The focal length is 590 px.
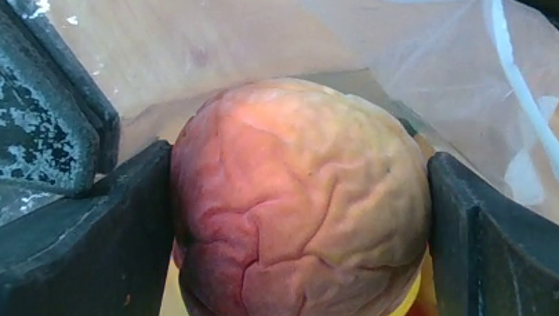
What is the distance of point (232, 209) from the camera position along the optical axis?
0.121 m

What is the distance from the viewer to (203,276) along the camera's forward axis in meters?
0.126

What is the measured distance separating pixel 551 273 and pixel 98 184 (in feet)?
0.268

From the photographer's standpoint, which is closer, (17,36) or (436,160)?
(17,36)

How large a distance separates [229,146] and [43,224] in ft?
0.129

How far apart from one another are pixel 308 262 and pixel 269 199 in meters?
0.014

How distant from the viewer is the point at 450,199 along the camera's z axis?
114 millimetres

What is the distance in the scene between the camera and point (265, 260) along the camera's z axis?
11.9 cm

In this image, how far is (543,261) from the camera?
0.075 m

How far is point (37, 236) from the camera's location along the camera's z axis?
93 millimetres

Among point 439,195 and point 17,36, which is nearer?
point 17,36

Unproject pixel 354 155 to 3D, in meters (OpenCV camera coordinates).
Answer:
(0.015, -0.001, 0.122)

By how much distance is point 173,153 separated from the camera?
137 millimetres

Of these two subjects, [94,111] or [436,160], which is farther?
[436,160]

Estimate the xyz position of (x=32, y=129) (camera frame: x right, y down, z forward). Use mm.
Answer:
(-40, -5, 99)

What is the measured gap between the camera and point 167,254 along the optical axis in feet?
0.462

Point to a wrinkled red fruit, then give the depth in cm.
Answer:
[297,202], 11.8 cm
